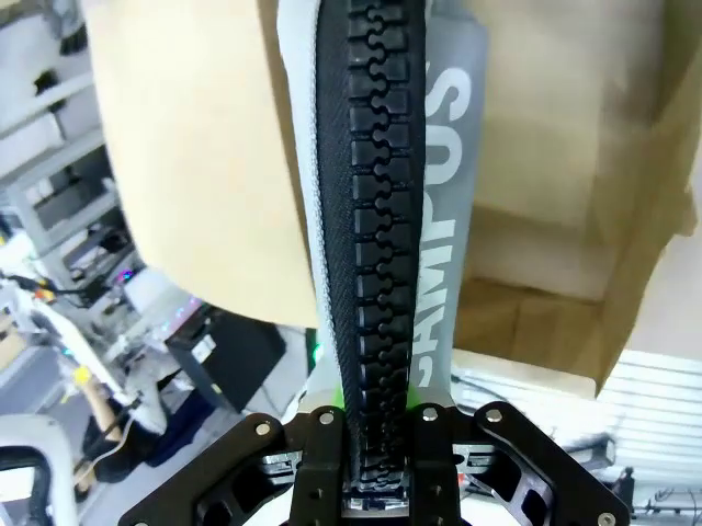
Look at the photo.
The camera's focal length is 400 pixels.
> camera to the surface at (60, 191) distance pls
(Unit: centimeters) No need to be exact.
It's about 191 centimeters away.
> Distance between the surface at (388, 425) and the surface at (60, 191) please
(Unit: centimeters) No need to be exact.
Approximately 257 centimeters.
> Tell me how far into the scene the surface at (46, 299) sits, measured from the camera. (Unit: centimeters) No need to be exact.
I'd say 150 centimeters.
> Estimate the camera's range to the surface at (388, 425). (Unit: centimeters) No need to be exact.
I'd estimate 10 centimeters.
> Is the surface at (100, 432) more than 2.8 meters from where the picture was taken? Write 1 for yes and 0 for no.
0
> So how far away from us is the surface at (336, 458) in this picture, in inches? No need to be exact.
Around 3 inches.
